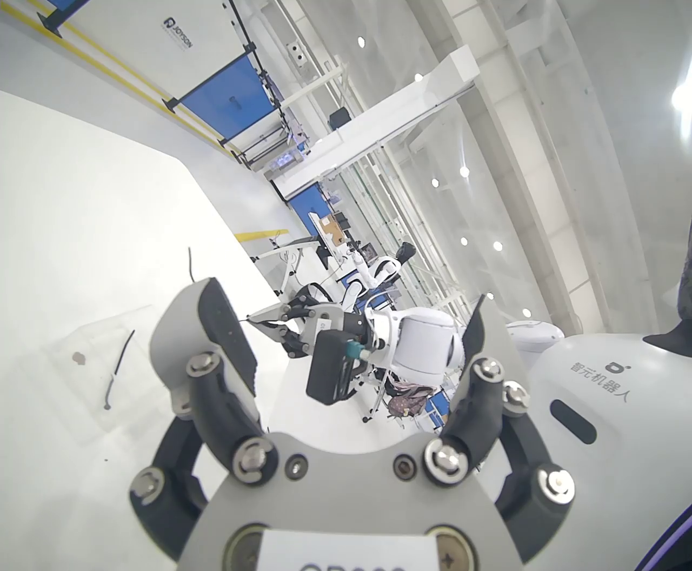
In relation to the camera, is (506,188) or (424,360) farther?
(506,188)

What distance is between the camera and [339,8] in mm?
4379

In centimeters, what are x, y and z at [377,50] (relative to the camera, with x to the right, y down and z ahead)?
(45.1, -437.3, 458.5)

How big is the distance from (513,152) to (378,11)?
334.9 centimetres

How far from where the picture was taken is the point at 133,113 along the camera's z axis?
6.521 ft

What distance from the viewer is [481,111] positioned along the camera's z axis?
348.7cm

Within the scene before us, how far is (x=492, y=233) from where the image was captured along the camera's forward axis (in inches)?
187.85

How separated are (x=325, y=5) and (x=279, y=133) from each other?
242.9cm

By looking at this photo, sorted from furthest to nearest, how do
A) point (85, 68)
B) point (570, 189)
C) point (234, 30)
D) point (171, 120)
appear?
point (570, 189) > point (171, 120) > point (234, 30) > point (85, 68)

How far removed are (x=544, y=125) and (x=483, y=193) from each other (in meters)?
1.570

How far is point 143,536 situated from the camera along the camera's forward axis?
194mm

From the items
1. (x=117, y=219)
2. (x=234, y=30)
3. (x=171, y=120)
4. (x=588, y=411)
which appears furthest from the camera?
(x=171, y=120)

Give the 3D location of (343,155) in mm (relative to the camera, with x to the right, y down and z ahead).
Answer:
(-158, -2266, 4455)

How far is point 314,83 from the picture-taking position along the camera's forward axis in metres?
4.922

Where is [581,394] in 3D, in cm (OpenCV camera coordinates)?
(27.7, 13.2, 29.6)

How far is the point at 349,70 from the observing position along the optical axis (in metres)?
4.972

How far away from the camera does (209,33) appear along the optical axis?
2191mm

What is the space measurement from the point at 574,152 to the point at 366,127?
2.897 m

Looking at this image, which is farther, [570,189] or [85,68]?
[570,189]

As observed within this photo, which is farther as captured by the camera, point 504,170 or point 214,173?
point 504,170

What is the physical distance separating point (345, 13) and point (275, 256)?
189.03 inches

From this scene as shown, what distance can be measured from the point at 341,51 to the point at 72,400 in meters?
6.534

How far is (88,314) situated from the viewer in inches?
10.22
